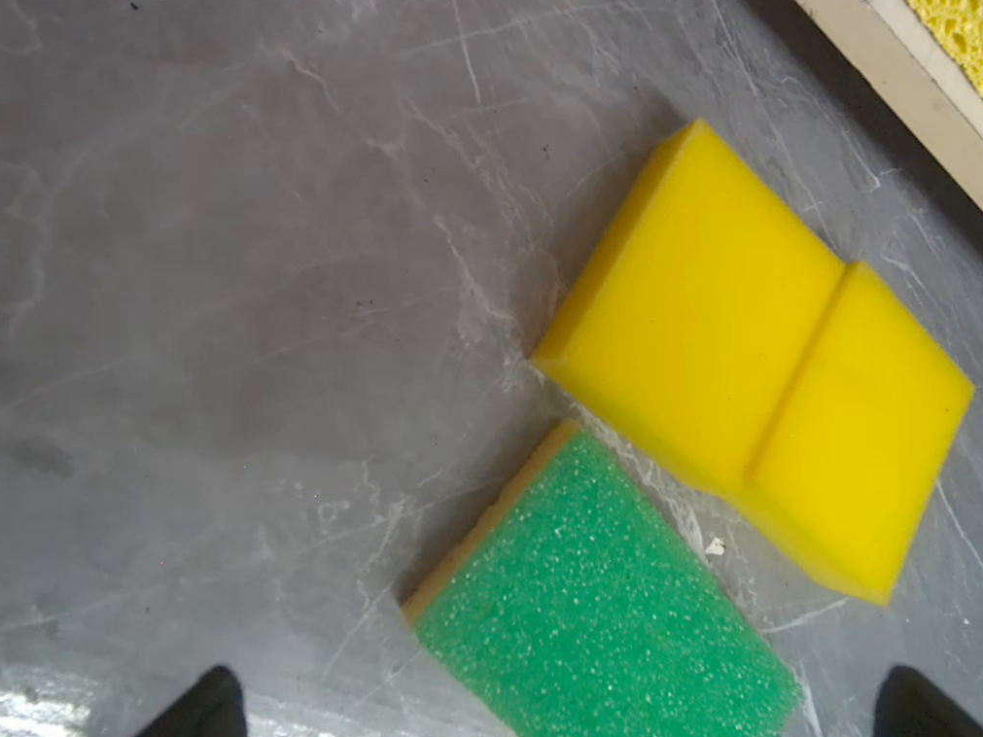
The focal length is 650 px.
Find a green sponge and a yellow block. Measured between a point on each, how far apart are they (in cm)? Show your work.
Green sponge: pixel (577, 615), depth ≈ 18.2 cm
Yellow block: pixel (745, 356), depth ≈ 20.4 cm
Gap in the image plane ≈ 8.5 cm
Depth gap = 20.4 - 18.2 = 2.2 cm
Total distance = √(gap in the image plane² + depth gap²) = √(8.5² + 2.2²) = 8.8 cm
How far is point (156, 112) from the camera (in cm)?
16.3
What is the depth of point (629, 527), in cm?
19.0
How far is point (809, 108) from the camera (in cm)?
25.4
